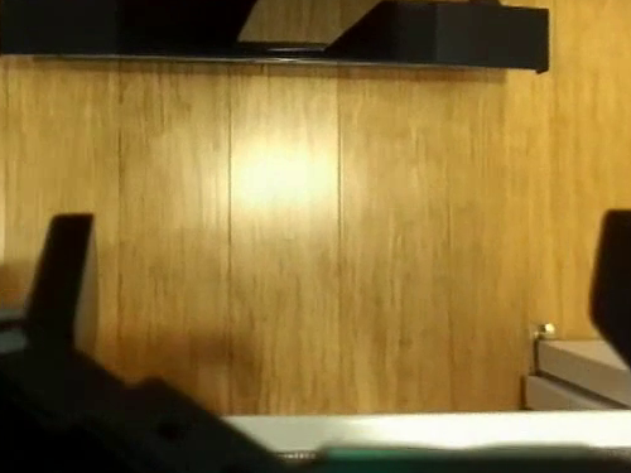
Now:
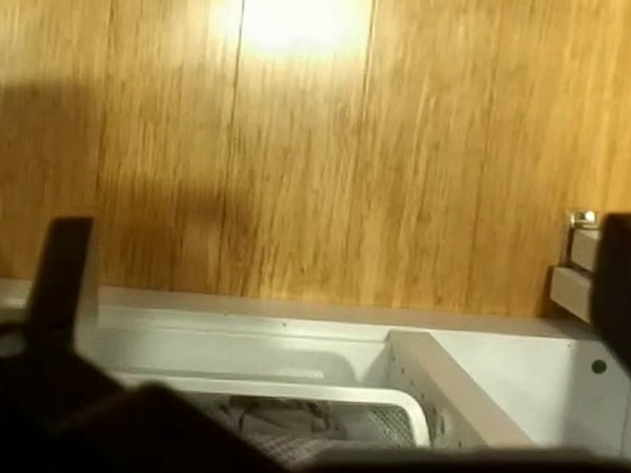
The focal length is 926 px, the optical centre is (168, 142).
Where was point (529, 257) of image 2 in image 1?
[502, 371]
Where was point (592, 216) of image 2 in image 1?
[551, 327]
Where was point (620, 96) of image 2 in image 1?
[558, 221]
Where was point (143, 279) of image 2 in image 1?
hidden
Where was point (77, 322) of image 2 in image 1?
on the gripper
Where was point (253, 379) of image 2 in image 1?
out of view
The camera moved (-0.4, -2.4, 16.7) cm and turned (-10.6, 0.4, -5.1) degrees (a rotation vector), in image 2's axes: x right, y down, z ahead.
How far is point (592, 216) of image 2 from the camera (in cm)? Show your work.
Same point in image 1: (551, 327)
Lens distortion: small
With the camera's turn undone = (551, 327) rotated by (10.6, -0.4, 5.1) degrees = (525, 185)
Shift in x = 525 - 592 = -67 px
Pixels from centre = 525 - 168 = 357 px
Depth = (focal length · move right - pixels from centre · move ahead) / shift = (926 · (-0.4) - 357 · 16.7) / (-67) = (-370.4 - 5961.9) / (-67) = -6332.3 / (-67) = 94.5 cm
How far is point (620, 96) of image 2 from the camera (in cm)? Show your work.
Same point in image 1: (558, 221)
Lens distortion: small
With the camera's turn undone = (558, 221) rotated by (10.6, -0.4, 5.1) degrees = (549, 83)
Shift in x = 549 - 620 = -71 px
Pixels from centre = 549 - 168 = 381 px
Depth = (focal length · move right - pixels from centre · move ahead) / shift = (926 · (-0.4) - 381 · 16.7) / (-71) = (-370.4 - 6362.7) / (-71) = -6733.1 / (-71) = 94.8 cm
